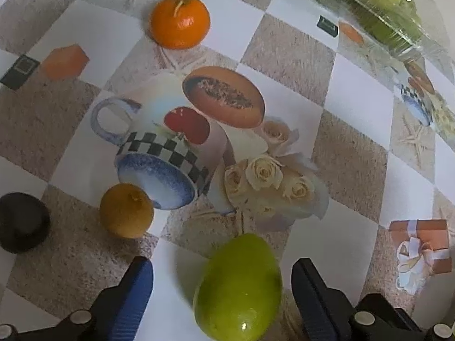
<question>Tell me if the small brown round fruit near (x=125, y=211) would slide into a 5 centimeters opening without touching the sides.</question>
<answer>Yes.</answer>
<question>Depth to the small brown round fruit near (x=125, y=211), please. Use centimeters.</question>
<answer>Approximately 11.8 centimeters.</answer>
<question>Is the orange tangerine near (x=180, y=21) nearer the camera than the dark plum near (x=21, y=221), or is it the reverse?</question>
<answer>The dark plum.</answer>
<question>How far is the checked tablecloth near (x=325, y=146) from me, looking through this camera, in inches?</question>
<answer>Approximately 7.0 inches.</answer>
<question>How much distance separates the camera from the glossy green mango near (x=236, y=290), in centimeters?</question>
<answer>Approximately 11.1 centimeters.</answer>
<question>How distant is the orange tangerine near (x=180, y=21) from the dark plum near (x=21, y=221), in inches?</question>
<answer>Approximately 5.3 inches.</answer>
